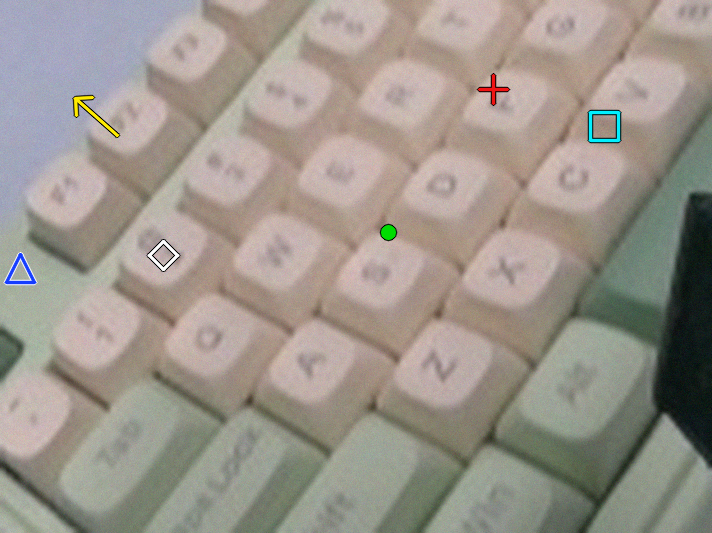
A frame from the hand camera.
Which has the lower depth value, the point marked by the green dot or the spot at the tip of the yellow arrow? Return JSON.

{"answer": "point marked by the green dot"}

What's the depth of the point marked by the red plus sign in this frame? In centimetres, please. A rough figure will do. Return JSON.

{"answer_cm": 18}

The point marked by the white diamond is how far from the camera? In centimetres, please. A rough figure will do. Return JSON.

{"answer_cm": 18}

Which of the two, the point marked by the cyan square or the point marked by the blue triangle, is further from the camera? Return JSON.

{"answer": "point marked by the blue triangle"}

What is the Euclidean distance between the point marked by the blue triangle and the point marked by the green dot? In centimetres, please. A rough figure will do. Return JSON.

{"answer_cm": 8}

